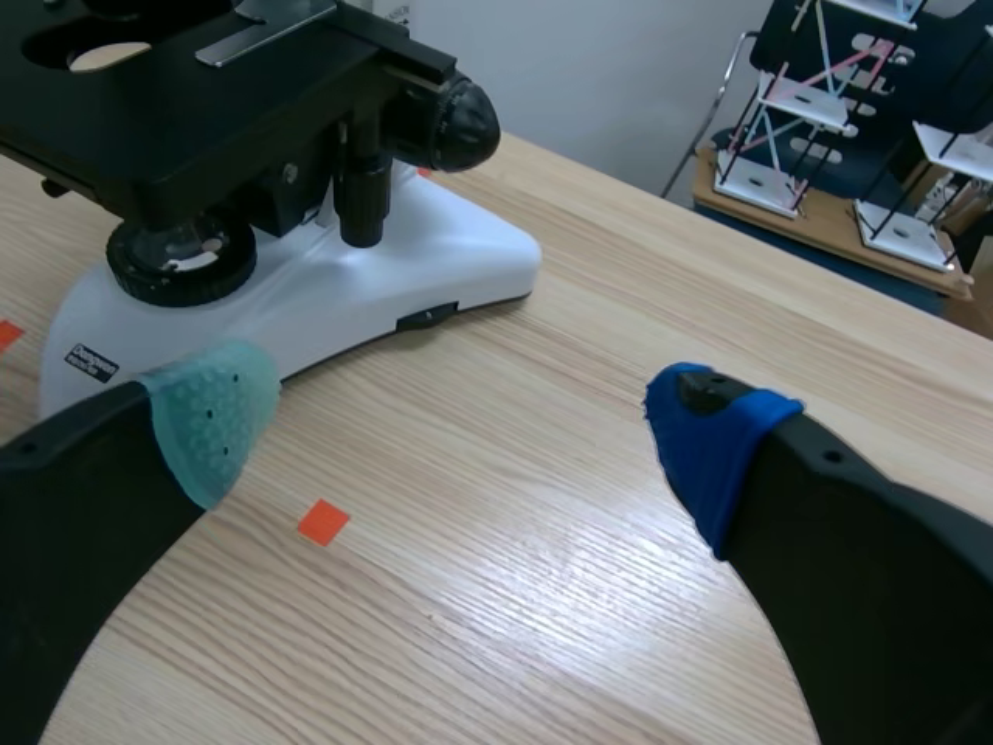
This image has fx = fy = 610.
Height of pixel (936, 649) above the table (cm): 23.7
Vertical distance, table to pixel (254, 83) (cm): 18.8
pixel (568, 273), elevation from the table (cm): 0.0
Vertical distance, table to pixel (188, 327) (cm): 7.1
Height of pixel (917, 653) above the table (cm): 23.4
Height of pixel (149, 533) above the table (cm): 19.3
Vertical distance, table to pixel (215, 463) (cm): 18.9
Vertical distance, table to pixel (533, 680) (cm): 0.0
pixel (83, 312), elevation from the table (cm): 6.3
